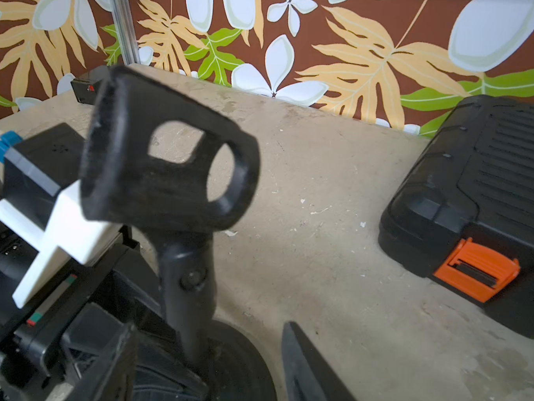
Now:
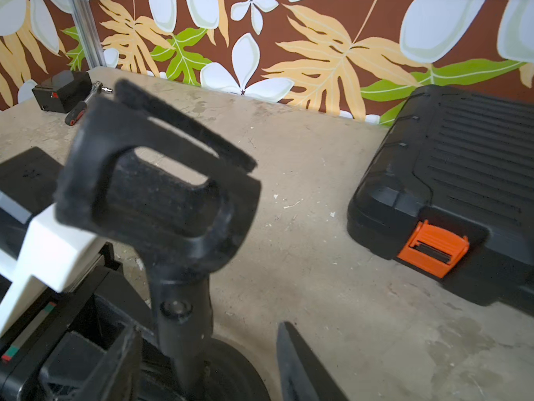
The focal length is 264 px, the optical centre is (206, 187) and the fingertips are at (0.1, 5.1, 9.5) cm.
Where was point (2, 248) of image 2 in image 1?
[31, 219]
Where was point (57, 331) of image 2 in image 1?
[77, 302]
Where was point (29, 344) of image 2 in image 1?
[52, 311]
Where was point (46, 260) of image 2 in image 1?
[72, 232]
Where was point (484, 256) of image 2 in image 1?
out of view
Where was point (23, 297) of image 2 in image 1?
[48, 266]
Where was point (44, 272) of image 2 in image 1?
[69, 243]
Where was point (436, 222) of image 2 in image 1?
[481, 241]
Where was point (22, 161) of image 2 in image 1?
[51, 136]
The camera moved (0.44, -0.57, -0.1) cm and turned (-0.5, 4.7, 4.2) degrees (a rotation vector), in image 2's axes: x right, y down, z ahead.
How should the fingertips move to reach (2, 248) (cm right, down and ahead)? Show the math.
Same point in image 1: (31, 219)
Lens distortion: small, but non-square pixels can throw off triangulation
Depth ≈ 10.6 cm
Right of the camera = (x - centre x) × depth / focal length = (2 - 206) × 10.6 / 264 = -8.2 cm
Down from the camera = (y - centre y) × depth / focal length = (248 - 187) × 10.6 / 264 = 2.4 cm
From the fingertips = (right, down, depth) - fingertips = (-8.2, 2.4, 10.6) - (0.1, 5.1, 9.5) = (-8.3, -2.7, 1.1) cm
Between the fingers? no
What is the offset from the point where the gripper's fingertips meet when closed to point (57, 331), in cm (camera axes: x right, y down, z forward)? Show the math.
Same point in image 1: (77, 302)
Lens distortion: small, but non-square pixels can throw off triangulation
Depth ≈ 13.6 cm
Right of the camera ≈ -7.7 cm
Down from the camera ≈ 6.9 cm
From the fingertips = (right, down, depth) - fingertips = (-7.7, 6.9, 13.6) - (0.1, 5.1, 9.5) = (-7.8, 1.8, 4.1) cm
Between the fingers? no
